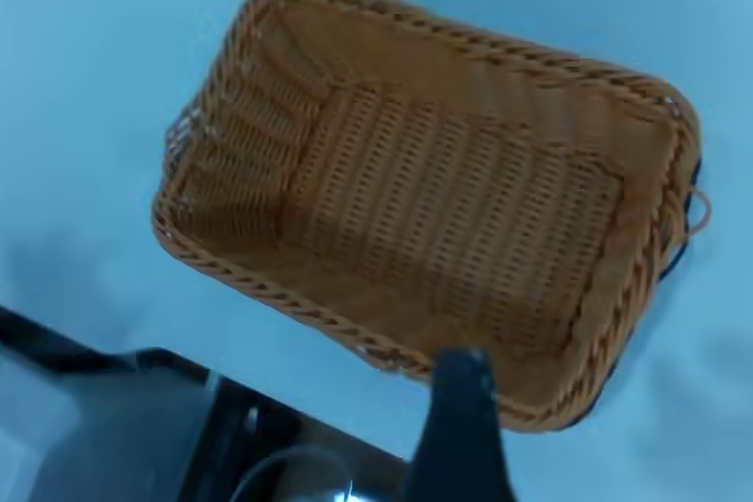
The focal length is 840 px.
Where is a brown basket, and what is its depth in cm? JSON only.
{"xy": [441, 196], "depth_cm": 60.8}
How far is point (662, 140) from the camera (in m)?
0.476
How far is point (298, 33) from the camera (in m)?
0.601
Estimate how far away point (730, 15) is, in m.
0.557
